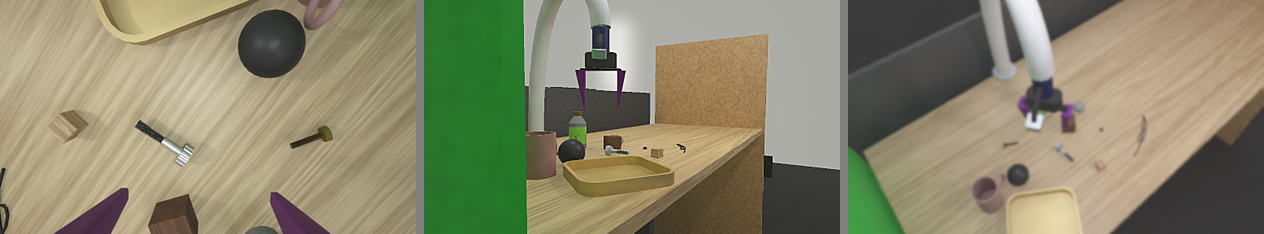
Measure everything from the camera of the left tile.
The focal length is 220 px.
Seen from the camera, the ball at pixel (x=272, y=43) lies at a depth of 192 millimetres.
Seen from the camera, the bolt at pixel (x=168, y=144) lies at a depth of 256 millimetres.
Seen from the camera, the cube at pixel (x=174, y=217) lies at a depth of 248 millimetres.
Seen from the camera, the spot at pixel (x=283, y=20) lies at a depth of 192 millimetres.
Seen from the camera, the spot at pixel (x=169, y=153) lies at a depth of 279 millimetres.
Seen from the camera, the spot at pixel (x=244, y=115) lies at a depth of 270 millimetres.
